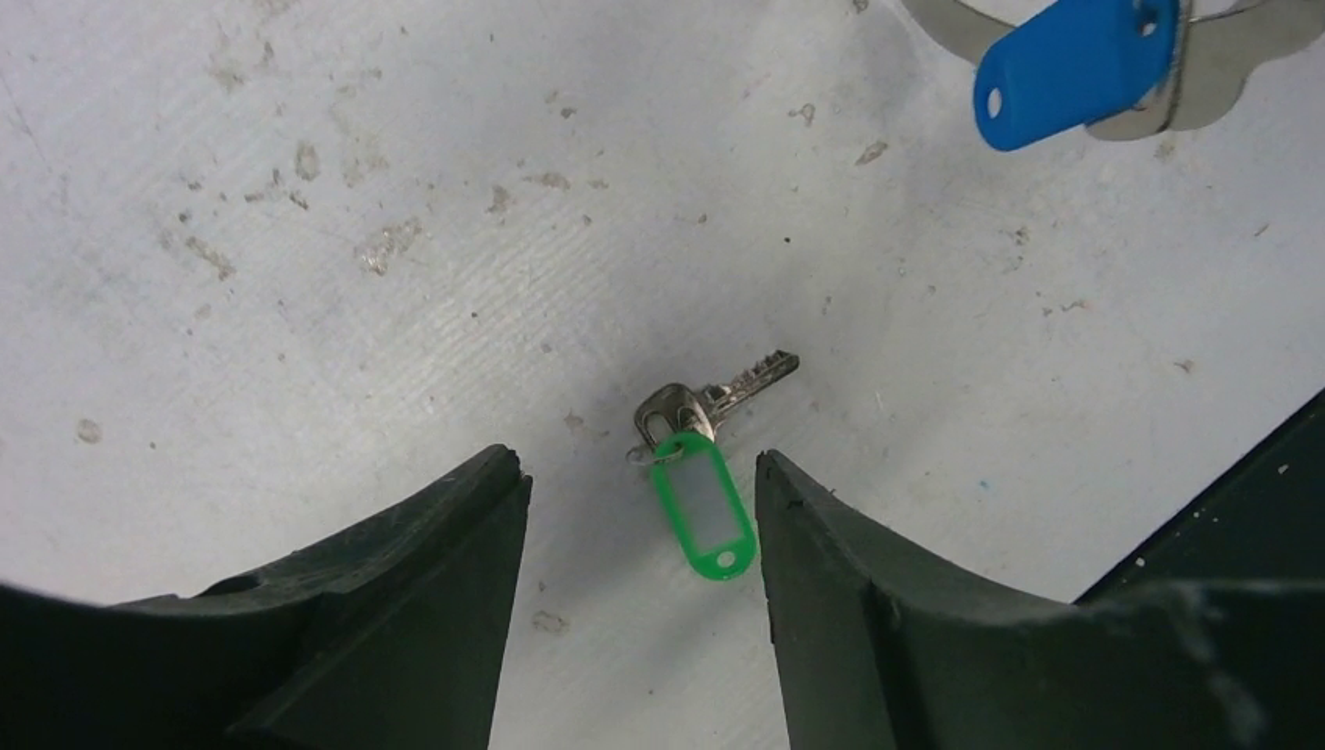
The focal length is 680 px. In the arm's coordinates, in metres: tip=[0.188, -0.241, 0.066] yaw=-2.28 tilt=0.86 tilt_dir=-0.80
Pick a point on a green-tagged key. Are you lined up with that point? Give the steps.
Green-tagged key: pixel (692, 477)
Where the gripper would land if lowered straight down: (626, 433)
Gap right in the picture: about 0.020 m
Gap up in the picture: about -0.014 m
Picture right, in the arm's axes = (cos(yaw), sin(yaw)) = (cos(-2.28), sin(-2.28)) = (-0.651, -0.759)
Picture up, in the arm's axes = (-sin(yaw), cos(yaw)) = (0.759, -0.651)
Move = gap right * picture right + gap up * picture up = 0.020 * (-0.651, -0.759) + (-0.014) * (0.759, -0.651) = (-0.024, -0.006) m
New position = tip + move = (0.188, -0.241) + (-0.024, -0.006) = (0.164, -0.247) m
Length of the move = sqrt((-0.024)^2 + (-0.006)^2) = 0.025 m
Lined up (within 0.02 m)? 0.025 >= 0.02, so no
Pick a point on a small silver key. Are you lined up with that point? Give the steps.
Small silver key: pixel (692, 410)
Where the gripper would land if lowered straight down: (626, 433)
Gap right in the picture: about 0.020 m
Gap up in the picture: about 0.007 m
Picture right, in the arm's axes = (cos(yaw), sin(yaw)) = (cos(-2.28), sin(-2.28)) = (-0.651, -0.759)
Picture up, in the arm's axes = (-sin(yaw), cos(yaw)) = (0.759, -0.651)
Move = gap right * picture right + gap up * picture up = 0.020 * (-0.651, -0.759) + 0.007 * (0.759, -0.651) = (-0.008, -0.020) m
New position = tip + move = (0.188, -0.241) + (-0.008, -0.020) = (0.180, -0.261) m
Length of the move = sqrt((-0.008)^2 + (-0.020)^2) = 0.022 m
Lined up (within 0.02 m)? 0.022 >= 0.02, so no
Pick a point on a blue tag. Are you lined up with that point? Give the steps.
Blue tag: pixel (1074, 66)
Where the gripper would land if lowered straight down: (626, 433)
Gap right in the picture: about 0.078 m
Gap up in the picture: about 0.075 m
Picture right, in the arm's axes = (cos(yaw), sin(yaw)) = (cos(-2.28), sin(-2.28)) = (-0.651, -0.759)
Picture up, in the arm's axes = (-sin(yaw), cos(yaw)) = (0.759, -0.651)
Move = gap right * picture right + gap up * picture up = 0.078 * (-0.651, -0.759) + 0.075 * (0.759, -0.651) = (0.006, -0.108) m
New position = tip + move = (0.188, -0.241) + (0.006, -0.108) = (0.194, -0.349) m
Length of the move = sqrt(0.006^2 + (-0.108)^2) = 0.108 m
Lined up (within 0.02 m)? 0.108 >= 0.02, so no
